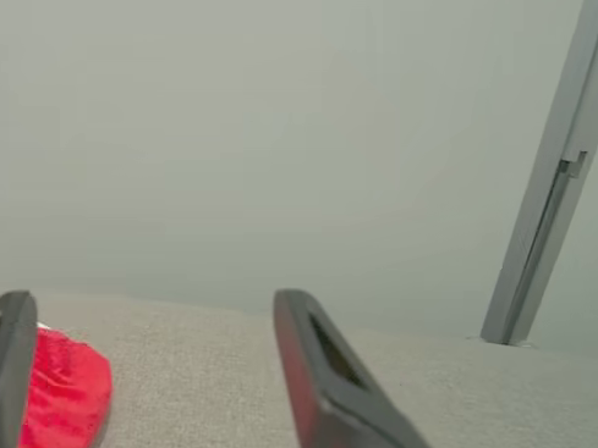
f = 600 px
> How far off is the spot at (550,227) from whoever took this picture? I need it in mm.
846 mm
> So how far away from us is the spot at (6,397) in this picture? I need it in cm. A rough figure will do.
8 cm
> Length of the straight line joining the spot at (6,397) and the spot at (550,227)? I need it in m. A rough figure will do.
0.85 m
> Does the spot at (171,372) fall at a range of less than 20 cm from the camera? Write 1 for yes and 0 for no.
0
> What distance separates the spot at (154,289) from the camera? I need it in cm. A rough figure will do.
82 cm
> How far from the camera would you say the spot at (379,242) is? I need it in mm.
820 mm
